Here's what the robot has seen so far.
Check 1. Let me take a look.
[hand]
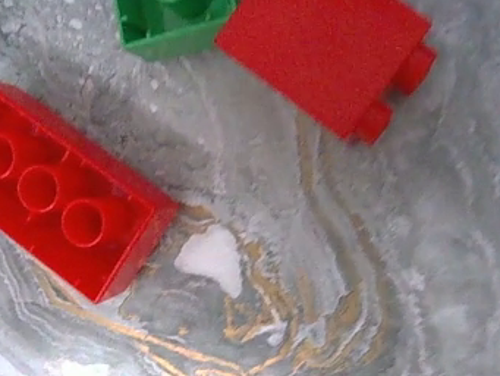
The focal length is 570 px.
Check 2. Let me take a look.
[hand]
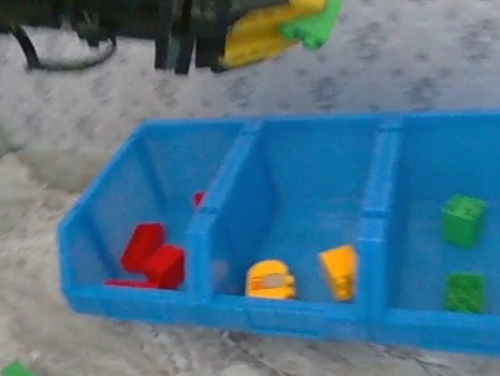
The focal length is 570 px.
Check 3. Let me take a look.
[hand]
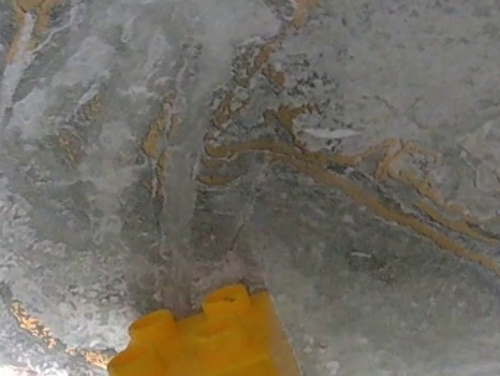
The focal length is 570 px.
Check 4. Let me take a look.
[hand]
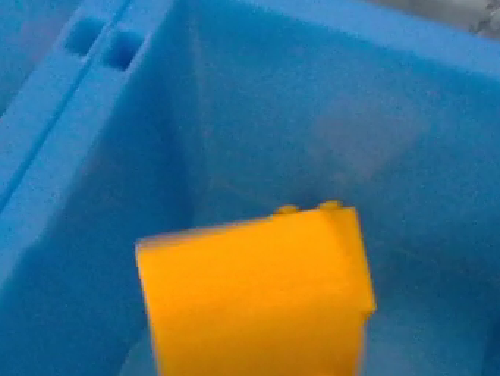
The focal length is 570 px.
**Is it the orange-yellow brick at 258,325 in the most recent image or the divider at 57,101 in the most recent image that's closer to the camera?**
orange-yellow brick

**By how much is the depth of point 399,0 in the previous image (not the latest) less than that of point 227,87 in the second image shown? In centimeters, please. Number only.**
64.7

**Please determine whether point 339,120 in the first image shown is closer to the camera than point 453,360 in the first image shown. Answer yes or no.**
yes

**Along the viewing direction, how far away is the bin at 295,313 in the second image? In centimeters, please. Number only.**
49.1

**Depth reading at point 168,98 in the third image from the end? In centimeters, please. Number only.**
81.1

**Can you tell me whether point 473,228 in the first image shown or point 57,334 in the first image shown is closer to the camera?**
point 473,228 in the first image shown

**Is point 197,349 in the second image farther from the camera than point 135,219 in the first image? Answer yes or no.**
yes

